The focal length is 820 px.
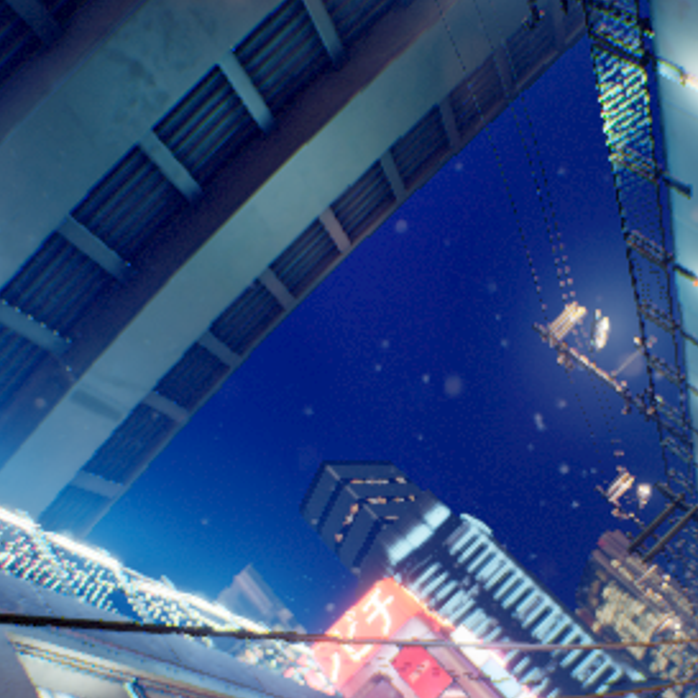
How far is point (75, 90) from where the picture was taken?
20458 millimetres

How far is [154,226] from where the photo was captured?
25.0 metres

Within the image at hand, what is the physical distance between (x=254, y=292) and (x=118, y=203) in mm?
5565

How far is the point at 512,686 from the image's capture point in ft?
175

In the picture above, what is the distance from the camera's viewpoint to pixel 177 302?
24722 millimetres

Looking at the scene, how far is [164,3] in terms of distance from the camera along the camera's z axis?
20.7m

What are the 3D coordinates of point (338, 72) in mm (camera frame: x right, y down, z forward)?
(-76, -7465, 25641)

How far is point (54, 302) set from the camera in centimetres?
2430

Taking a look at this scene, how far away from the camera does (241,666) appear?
1671 cm

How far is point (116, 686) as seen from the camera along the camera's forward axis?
12720mm

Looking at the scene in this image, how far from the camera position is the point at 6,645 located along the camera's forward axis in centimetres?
1045

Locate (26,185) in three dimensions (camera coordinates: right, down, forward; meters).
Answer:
(-7.14, -3.38, 20.80)

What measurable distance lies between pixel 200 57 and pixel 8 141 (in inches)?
190

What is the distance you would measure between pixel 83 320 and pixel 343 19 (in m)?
11.2

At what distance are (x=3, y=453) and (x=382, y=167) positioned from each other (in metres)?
14.6

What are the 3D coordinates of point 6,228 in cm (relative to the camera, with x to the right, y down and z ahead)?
(-774, -245, 2100)

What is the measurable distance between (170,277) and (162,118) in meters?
4.27

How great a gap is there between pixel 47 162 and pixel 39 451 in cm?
822
